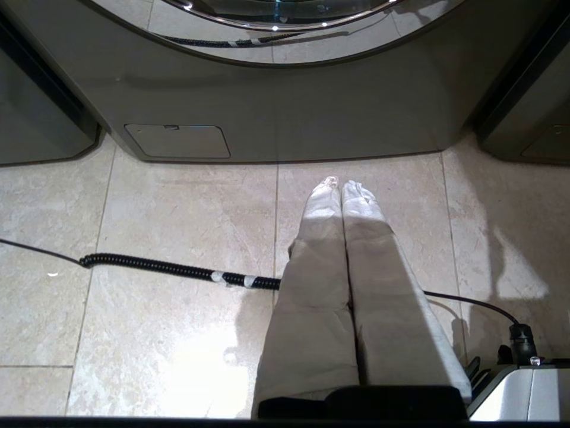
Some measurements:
the depth at point column 458, row 258?
Options: 27.4 in | 55.4 in
27.4 in
How far is point column 136, row 136 from me, looking through this camera?
Options: 13.5 in | 52.1 in | 26.5 in | 102.5 in
26.5 in
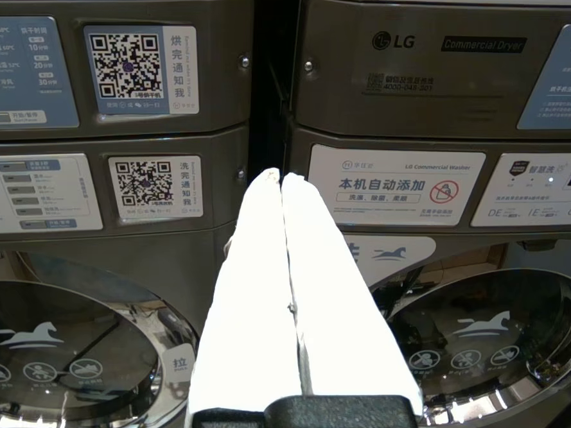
the depth at point column 414, row 3?
Options: 14.8 in | 30.9 in | 7.1 in
14.8 in
How far is point column 63, row 278 from me, looking through this camera?
Options: 15.0 in | 21.1 in | 29.7 in | 41.8 in
21.1 in
